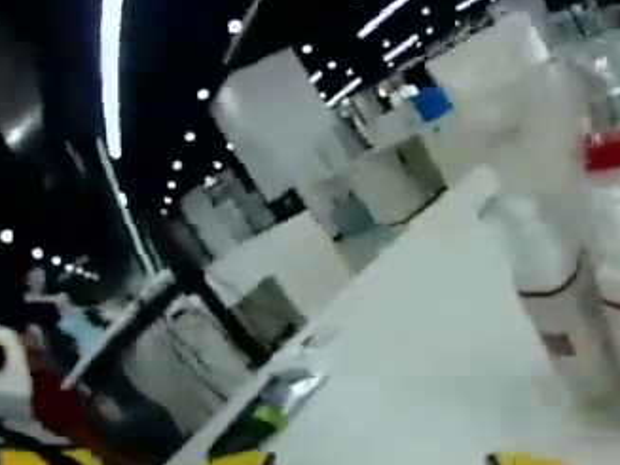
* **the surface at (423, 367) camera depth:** 23.8 centimeters.
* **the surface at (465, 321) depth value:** 27.7 centimeters.
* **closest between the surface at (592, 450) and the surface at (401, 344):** The surface at (592, 450).
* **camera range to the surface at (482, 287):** 32.4 centimeters.
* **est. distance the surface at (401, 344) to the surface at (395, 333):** 1.7 centimeters.
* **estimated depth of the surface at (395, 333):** 28.4 centimeters.
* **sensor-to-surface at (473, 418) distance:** 18.4 centimeters.
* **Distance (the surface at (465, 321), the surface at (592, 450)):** 14.7 centimeters.
